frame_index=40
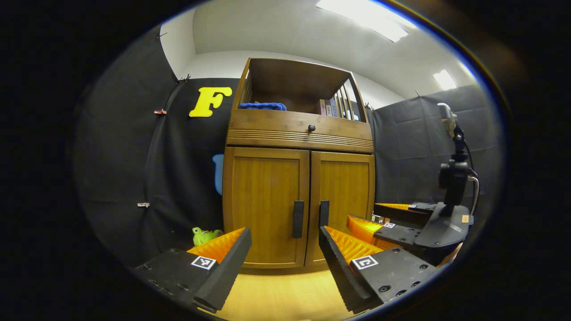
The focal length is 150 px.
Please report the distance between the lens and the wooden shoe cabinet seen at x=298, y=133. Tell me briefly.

About 0.477 m from the camera.

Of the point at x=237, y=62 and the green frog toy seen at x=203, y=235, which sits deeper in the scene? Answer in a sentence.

That would be the point at x=237, y=62.

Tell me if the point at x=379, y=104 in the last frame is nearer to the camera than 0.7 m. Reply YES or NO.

NO.

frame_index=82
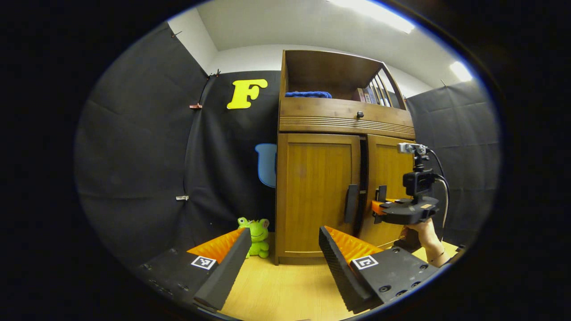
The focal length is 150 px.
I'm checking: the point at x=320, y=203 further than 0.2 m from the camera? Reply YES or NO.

YES.

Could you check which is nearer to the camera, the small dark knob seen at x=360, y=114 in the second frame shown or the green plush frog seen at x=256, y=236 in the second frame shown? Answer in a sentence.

The small dark knob is closer to the camera.

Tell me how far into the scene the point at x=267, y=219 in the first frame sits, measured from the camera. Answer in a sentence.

The point at x=267, y=219 in the first frame sits about 0.425 m away.

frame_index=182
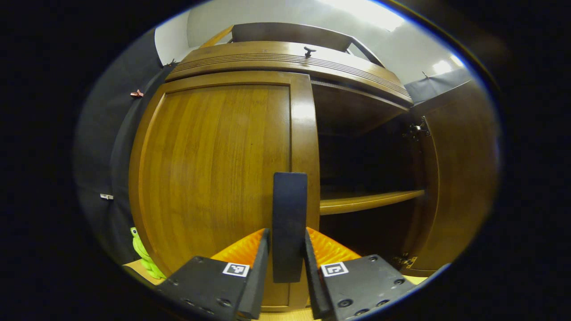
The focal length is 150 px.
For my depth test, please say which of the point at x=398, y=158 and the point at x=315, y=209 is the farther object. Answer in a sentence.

I think the point at x=398, y=158.

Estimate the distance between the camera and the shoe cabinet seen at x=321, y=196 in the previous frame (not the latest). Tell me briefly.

About 0.441 m from the camera.

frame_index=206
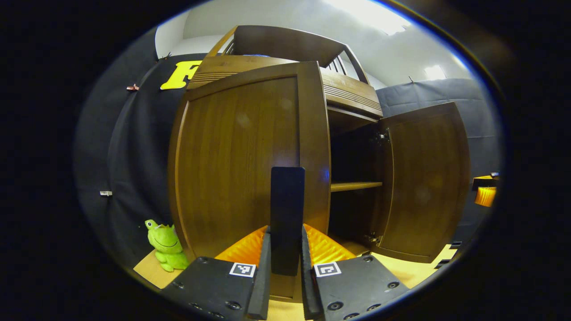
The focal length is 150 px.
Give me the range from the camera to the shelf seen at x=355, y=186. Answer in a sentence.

Its depth is about 0.328 m.

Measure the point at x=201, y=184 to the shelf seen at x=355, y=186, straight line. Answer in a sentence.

I get 0.341 m.

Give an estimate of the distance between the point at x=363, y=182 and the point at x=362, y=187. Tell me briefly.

Roughly 0.063 m.

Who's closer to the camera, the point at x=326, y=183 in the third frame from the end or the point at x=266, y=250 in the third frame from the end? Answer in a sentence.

The point at x=326, y=183 in the third frame from the end is closer to the camera.

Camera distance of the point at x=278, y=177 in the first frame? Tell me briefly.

0.448 m or so.

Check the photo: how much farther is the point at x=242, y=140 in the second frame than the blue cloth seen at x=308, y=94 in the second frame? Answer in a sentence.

The gap is 0.397 m.

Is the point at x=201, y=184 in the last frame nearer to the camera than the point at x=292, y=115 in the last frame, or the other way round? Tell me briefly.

Closer: the point at x=292, y=115 in the last frame

